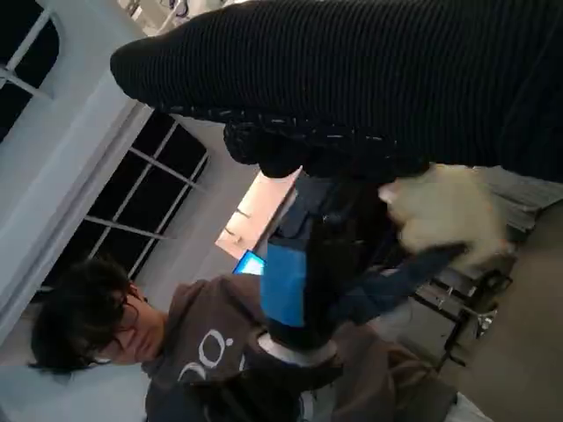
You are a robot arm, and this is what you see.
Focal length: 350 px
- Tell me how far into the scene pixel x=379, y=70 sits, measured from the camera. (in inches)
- 3.4 inches
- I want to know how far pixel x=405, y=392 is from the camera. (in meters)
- 0.563 meters
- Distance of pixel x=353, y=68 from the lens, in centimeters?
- 8.9 centimeters
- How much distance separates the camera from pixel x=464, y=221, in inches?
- 7.6 inches
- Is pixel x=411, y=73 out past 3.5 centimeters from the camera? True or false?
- True
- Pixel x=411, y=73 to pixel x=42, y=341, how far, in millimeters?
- 722 millimeters
